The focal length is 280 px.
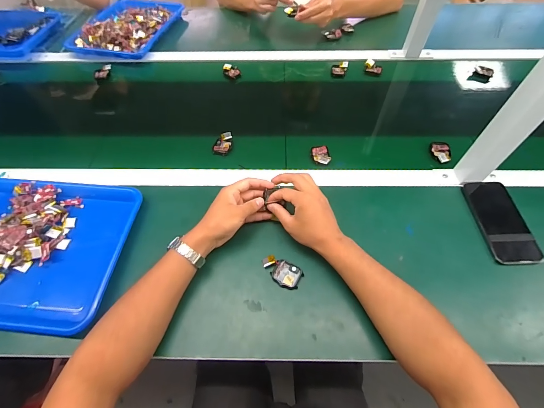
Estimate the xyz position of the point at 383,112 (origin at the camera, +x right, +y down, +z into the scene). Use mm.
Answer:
(372, -306, 928)

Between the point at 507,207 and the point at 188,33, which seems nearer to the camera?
the point at 507,207

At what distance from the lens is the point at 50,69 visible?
88.8 cm

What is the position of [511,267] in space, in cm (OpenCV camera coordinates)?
(38.8, 10.2, 44.8)

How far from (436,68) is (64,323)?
39.80 inches

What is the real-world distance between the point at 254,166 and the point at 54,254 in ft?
1.247

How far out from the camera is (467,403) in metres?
0.294

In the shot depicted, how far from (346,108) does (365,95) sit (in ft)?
0.287

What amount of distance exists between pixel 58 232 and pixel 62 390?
26.9cm

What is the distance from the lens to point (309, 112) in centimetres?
122.0

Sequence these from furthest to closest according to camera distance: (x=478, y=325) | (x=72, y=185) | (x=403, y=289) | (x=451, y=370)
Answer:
(x=72, y=185)
(x=478, y=325)
(x=403, y=289)
(x=451, y=370)

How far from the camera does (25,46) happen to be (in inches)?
30.69

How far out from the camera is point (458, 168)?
20.63 inches

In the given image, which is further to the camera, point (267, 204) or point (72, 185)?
point (72, 185)

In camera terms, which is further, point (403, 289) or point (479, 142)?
point (479, 142)

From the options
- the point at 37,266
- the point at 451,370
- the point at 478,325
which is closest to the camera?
the point at 451,370

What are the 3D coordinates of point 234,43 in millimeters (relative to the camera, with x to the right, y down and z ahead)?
(-110, -479, 839)

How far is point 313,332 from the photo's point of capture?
407 mm

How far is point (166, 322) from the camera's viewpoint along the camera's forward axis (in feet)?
1.302

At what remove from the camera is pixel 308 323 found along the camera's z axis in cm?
41.4

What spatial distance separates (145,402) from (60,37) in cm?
118.2

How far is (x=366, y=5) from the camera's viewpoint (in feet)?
2.739

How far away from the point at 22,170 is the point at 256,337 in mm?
587
